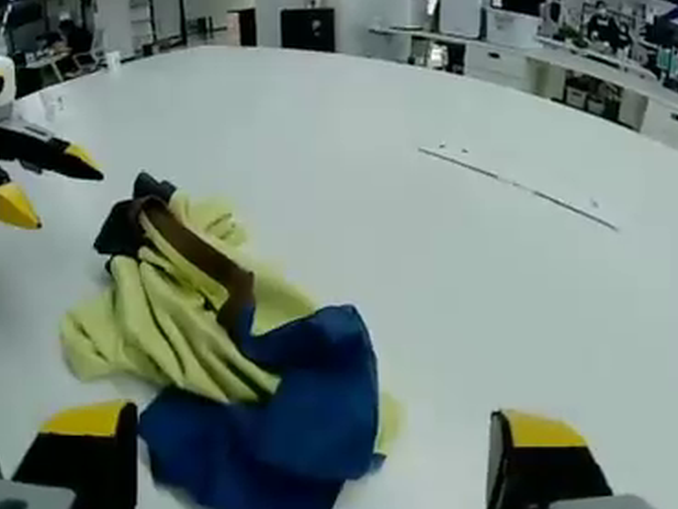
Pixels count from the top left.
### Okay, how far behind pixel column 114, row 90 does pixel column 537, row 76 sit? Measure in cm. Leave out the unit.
127.8

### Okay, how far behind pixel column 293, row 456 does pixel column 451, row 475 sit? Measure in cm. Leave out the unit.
2.3

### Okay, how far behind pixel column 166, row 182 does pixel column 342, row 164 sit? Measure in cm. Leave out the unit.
16.6

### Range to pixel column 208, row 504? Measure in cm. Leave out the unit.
15.2

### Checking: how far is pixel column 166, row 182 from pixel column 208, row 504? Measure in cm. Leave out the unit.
25.0

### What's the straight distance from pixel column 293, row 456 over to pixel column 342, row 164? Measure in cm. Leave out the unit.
37.3

